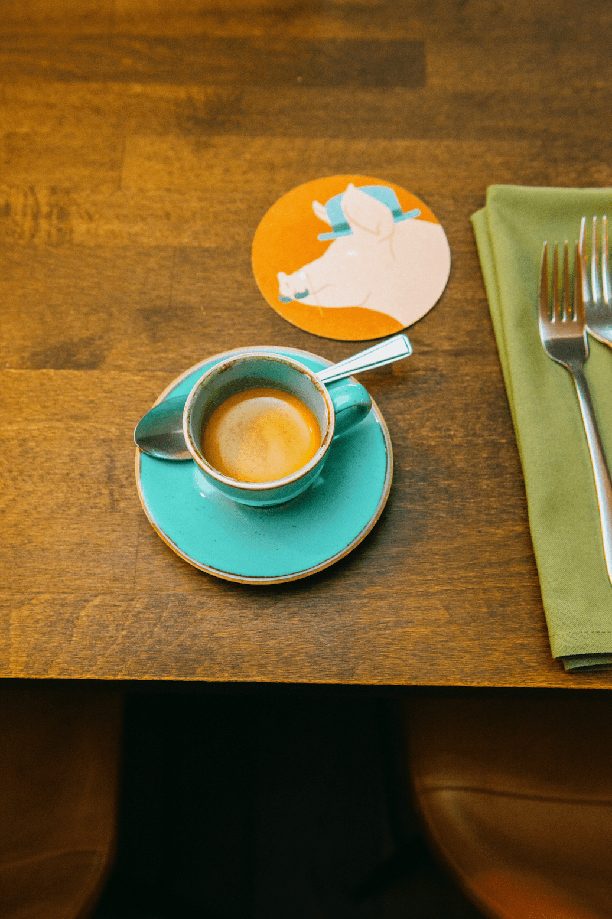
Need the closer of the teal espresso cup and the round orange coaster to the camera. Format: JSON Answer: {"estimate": "teal espresso cup"}
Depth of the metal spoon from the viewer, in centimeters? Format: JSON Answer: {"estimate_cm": 29.8}
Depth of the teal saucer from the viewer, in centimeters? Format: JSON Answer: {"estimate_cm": 29.4}
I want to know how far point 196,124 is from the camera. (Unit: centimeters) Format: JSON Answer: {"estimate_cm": 38.8}
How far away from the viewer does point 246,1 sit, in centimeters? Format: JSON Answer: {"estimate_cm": 41.7}
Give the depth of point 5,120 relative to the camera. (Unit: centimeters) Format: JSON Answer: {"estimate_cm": 38.4}
